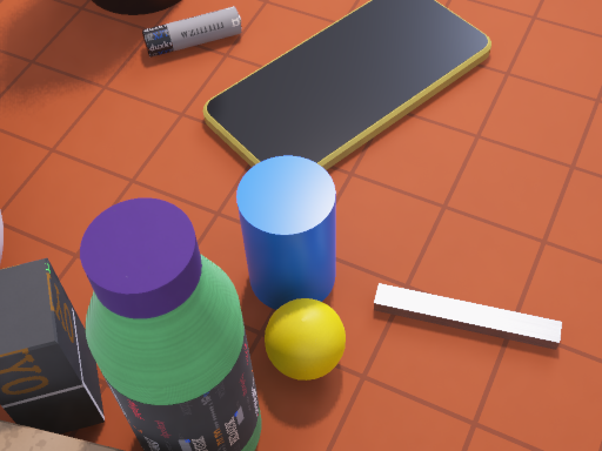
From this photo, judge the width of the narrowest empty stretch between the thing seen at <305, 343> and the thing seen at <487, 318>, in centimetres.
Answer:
2
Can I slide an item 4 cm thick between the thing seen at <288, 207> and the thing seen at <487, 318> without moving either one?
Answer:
No
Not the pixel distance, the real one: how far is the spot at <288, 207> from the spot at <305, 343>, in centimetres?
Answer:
5
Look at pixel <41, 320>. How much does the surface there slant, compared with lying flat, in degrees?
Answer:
0
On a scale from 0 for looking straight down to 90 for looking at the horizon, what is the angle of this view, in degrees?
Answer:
35
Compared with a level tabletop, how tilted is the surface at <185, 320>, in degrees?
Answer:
68
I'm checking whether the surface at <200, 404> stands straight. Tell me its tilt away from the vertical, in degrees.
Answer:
0
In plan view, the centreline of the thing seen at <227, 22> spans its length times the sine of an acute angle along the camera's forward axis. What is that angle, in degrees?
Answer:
19
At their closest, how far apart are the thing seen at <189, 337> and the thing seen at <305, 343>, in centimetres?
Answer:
1
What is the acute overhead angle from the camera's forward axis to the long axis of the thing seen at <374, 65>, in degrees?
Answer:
52
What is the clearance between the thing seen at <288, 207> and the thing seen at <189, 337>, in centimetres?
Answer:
3
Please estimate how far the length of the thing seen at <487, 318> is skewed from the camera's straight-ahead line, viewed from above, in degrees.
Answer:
72
